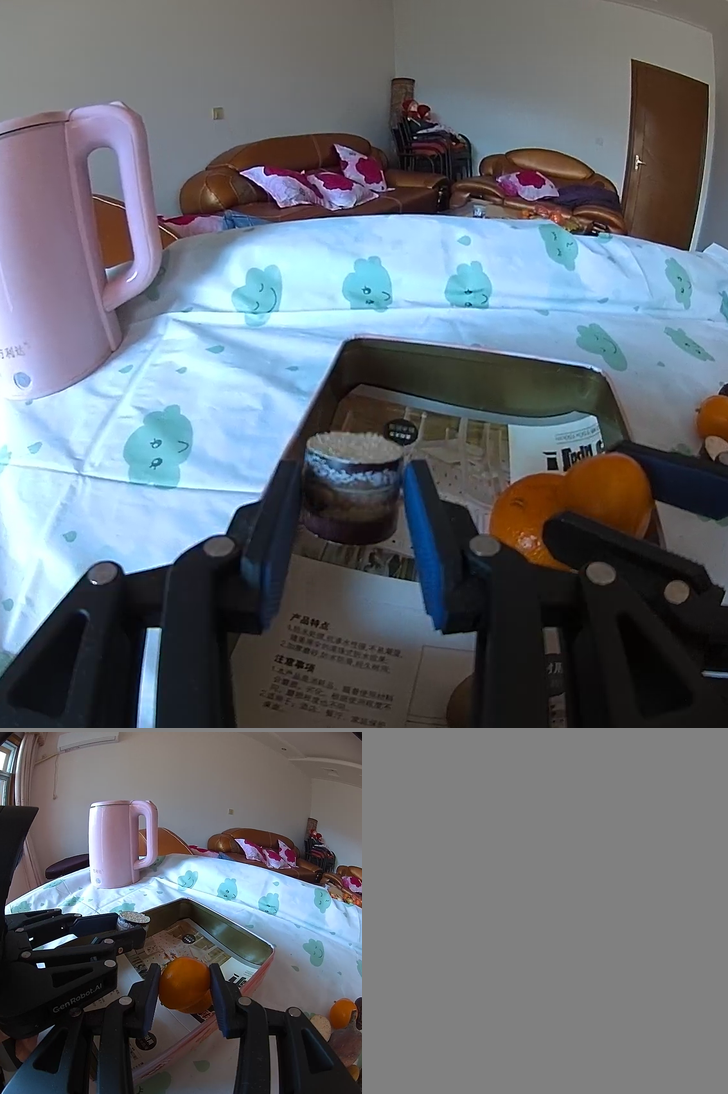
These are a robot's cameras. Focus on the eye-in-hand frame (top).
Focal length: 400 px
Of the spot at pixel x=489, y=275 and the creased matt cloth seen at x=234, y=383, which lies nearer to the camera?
The creased matt cloth seen at x=234, y=383 is closest.
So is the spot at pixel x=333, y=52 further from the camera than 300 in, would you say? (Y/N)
N
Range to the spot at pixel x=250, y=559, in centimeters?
7.3 cm or so.
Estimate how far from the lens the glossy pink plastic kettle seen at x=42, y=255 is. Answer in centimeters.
20.7 cm from the camera.
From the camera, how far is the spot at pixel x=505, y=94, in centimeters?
Depth: 316.4 cm.
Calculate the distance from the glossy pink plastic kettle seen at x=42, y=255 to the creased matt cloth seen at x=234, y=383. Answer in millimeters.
Approximately 181 mm.
